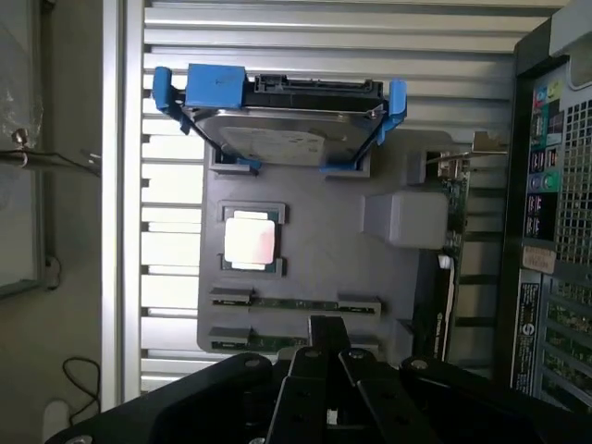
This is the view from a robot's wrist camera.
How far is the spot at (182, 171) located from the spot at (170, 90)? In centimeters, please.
16.5 cm.
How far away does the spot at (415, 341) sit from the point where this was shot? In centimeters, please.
28.4 cm.
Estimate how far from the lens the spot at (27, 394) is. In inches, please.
48.7 in.
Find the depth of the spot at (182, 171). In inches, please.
13.0 in.
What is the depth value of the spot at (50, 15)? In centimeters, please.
117.9 cm.
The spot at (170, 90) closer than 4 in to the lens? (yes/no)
No.
